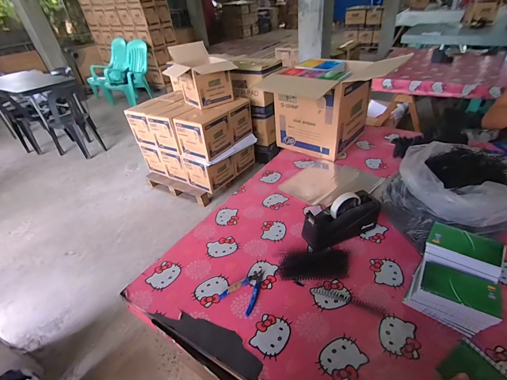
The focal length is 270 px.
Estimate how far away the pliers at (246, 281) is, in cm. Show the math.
Edges: (219, 300), (262, 272)
Real size across the view: about 12.1 cm
Size in pixels = sqrt((262 - 219)^2 + (300 - 272)^2) = 51 px
Distance = focal length * real size / size in pixels = 270 * 12.1 / 51 = 64.1 cm
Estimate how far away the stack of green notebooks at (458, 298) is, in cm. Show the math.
Edges: (411, 280), (502, 319)
Real size across the view: about 19.9 cm
Size in pixels = sqrt((502 - 411)^2 + (319 - 280)^2) = 99 px
Distance = focal length * real size / size in pixels = 270 * 19.9 / 99 = 54.3 cm
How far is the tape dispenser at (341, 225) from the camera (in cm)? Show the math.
Edges: (301, 236), (380, 203)
Real size across the view: about 22.6 cm
Size in pixels = sqrt((380 - 301)^2 + (236 - 203)^2) = 86 px
Distance = focal length * real size / size in pixels = 270 * 22.6 / 86 = 71.0 cm
